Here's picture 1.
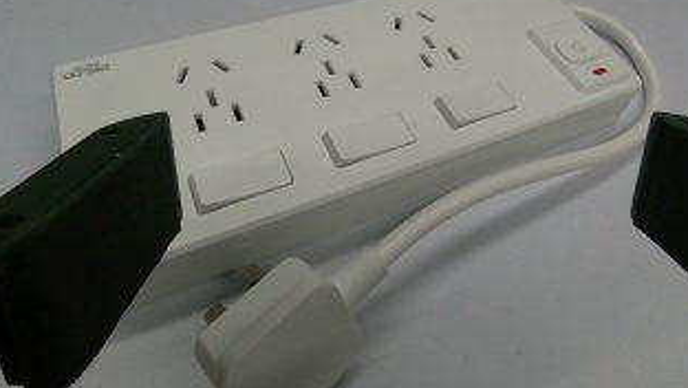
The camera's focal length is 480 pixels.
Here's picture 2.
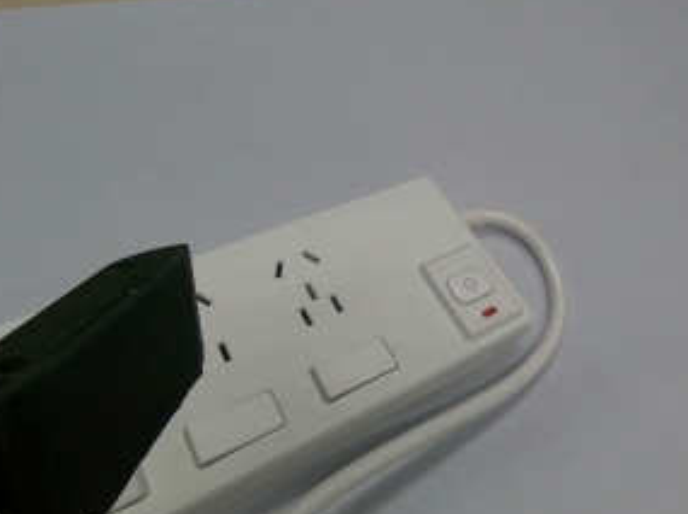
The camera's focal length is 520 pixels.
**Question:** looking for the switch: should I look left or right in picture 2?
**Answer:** left

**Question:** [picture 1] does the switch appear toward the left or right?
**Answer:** left

